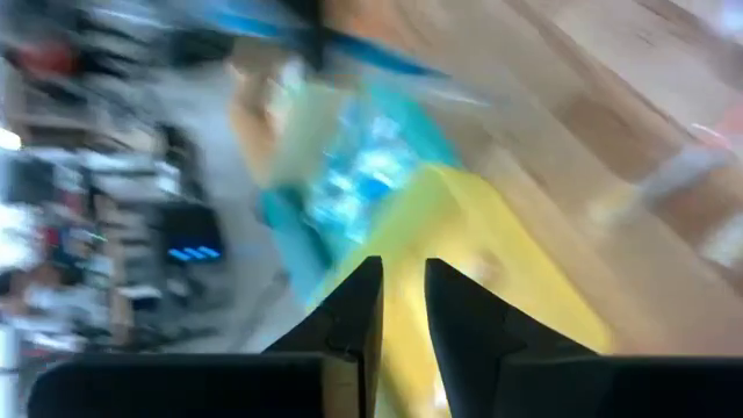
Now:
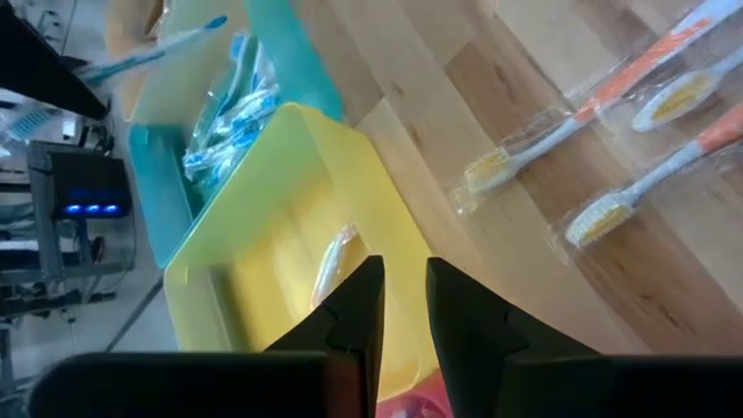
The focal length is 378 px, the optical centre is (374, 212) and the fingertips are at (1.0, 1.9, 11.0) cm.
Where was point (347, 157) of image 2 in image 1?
[481, 203]
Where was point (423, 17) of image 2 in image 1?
[529, 75]
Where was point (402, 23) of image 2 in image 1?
[508, 81]
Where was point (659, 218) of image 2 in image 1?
out of view
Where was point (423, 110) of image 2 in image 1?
[540, 154]
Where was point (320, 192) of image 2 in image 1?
[446, 230]
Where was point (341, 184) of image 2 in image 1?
[475, 223]
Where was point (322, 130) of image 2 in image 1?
[458, 184]
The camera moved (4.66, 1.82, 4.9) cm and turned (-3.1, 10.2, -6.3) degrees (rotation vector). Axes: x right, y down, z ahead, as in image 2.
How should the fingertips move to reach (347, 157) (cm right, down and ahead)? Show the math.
Same point in image 1: (481, 203)
Lens distortion: small
Without the rotation = (481, 203) rotated by (3.1, -10.2, 6.3) degrees = (413, 191)
Disparity in x = 413 - 347 = 66 px
Pixels from centre = 413 - 374 = 39 px
Depth = (focal length * move right - pixels from centre * move ahead) / disparity = (378 * 4.66 - 39 * 4.9) / 66 = (1761.48 - 191.1) / 66 = 1570.38 / 66 = 23.8 cm
Right of the camera = (x - centre x) * depth / focal length = (347 - 374) * 23.8 / 378 = -1.7 cm
Down from the camera = (y - centre y) * depth / focal length = (157 - 212) * 23.8 / 378 = -3.5 cm
Offset = (right, down, depth) - fingertips = (-1.7, -3.5, 23.8) - (1.0, 1.9, 11.0) = (-2.7, -5.4, 12.8) cm
Between the fingers? no
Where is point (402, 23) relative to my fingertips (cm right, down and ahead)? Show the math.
Same point in image 1: (508, 81)
Lens distortion: small
Without the rotation = (508, 81) rotated by (3.1, -10.2, 6.3) degrees = (452, 76)
Disparity in y = 76 - 23 = 53 px
Pixels from centre = 76 - 212 = -136 px
Depth = (focal length * move down - pixels from centre * move ahead) / disparity = (378 * 1.82 - (-136) * 4.9) / 53 = (687.96 - (-666.4)) / 53 = 1354.36 / 53 = 25.6 cm
Right of the camera = (x - centre x) * depth / focal length = (402 - 374) * 25.6 / 378 = 1.9 cm
Down from the camera = (y - centre y) * depth / focal length = (23 - 212) * 25.6 / 378 = -12.8 cm
Offset = (right, down, depth) - fingertips = (1.9, -12.8, 25.6) - (1.0, 1.9, 11.0) = (0.9, -14.7, 14.6) cm
Between the fingers? no
